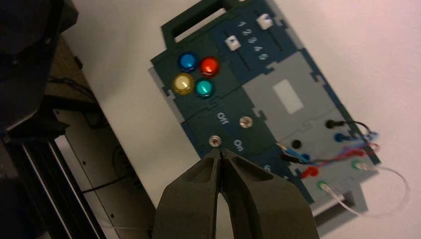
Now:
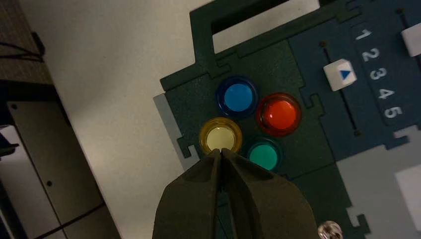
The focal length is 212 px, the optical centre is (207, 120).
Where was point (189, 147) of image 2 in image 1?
[168, 90]
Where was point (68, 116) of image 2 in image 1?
[98, 102]
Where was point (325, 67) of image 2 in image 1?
[225, 40]
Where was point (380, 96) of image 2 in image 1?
[255, 50]
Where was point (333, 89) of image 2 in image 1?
[231, 50]
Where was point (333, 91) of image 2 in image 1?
[231, 51]
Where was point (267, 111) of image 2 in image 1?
[203, 66]
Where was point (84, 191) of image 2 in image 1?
[108, 172]
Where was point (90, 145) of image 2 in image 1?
[114, 118]
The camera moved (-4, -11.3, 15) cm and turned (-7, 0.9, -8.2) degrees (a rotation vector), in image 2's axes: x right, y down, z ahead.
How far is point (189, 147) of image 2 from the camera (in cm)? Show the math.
In image 1: (168, 90)
Lens distortion: small
Without the rotation = (168, 90) rotated by (7, -0.9, 8.2) degrees = (170, 57)
Shift in y = 57 − 147 = -90 px
Pixels from centre = 57 − 120 = -63 px
Depth = (focal length × move down − pixels from centre × move ahead) / shift = (212 × (-11.3) − (-63) × 15) / (-90) = (-2395.6 − (-945)) / (-90) = -1450.6 / (-90) = 16.1 cm
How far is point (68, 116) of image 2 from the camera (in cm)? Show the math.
In image 1: (98, 102)
Lens distortion: small
Without the rotation = (98, 102) rotated by (7, -0.9, 8.2) degrees = (97, 59)
Shift in y = 59 − 116 = -57 px
Pixels from centre = 59 − 120 = -61 px
Depth = (focal length × move down − pixels from centre × move ahead) / shift = (212 × (-11.3) − (-61) × 15) / (-57) = (-2395.6 − (-915)) / (-57) = -1480.6 / (-57) = 26.0 cm
